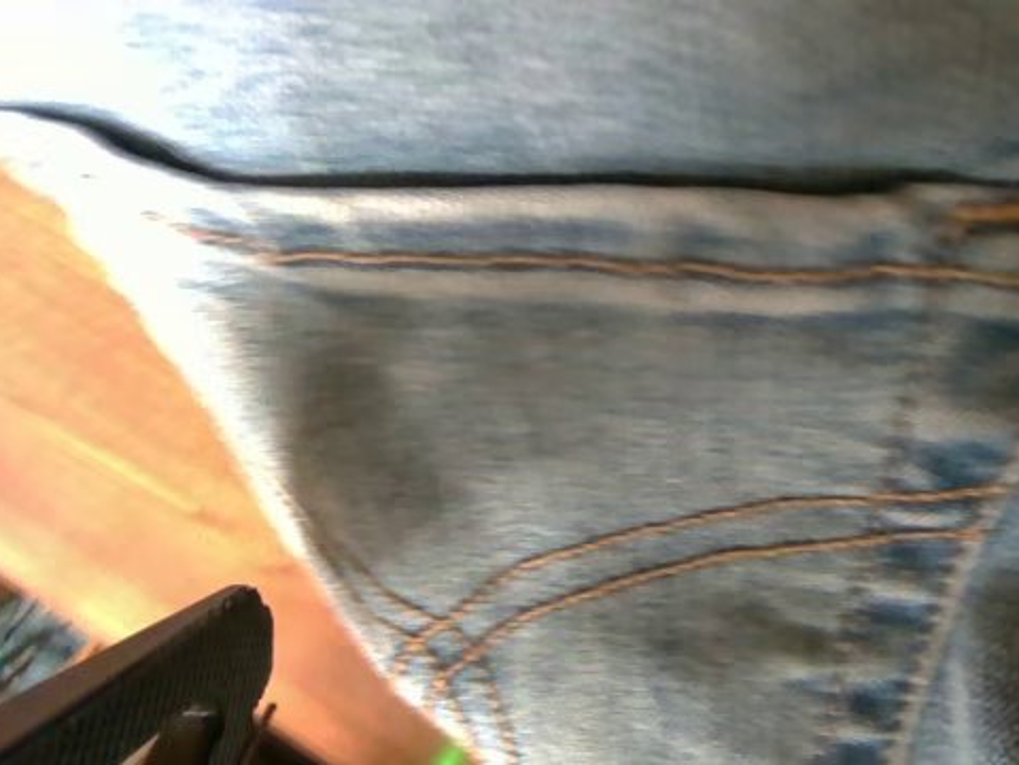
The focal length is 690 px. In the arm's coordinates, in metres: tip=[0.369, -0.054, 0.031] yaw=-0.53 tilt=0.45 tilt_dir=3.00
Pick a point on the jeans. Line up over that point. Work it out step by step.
Jeans: at (710, 319)
Spot straight below the gripper: (680, 465)
Gap right in the image ≈ 0.002 m
Gap up in the image ≈ 0.028 m
Image right, in the arm's axes = (cos(yaw), sin(yaw)) = (cos(-0.53), sin(-0.53)) = (0.863, -0.506)
Image up, in the arm's axes = (-sin(yaw), cos(yaw)) = (0.506, 0.863)
Move = gap right × image right + gap up × image up = 0.002 × (0.863, -0.506) + 0.028 × (0.506, 0.863) = (0.016, 0.023) m
New position = tip + move = (0.369, -0.054) + (0.016, 0.023) = (0.385, -0.031) m
Distance to move = √(0.016² + 0.023²) = 0.028 m
Lined up before the move (within 0.02 m)? 0.028 ≥ 0.02, so no
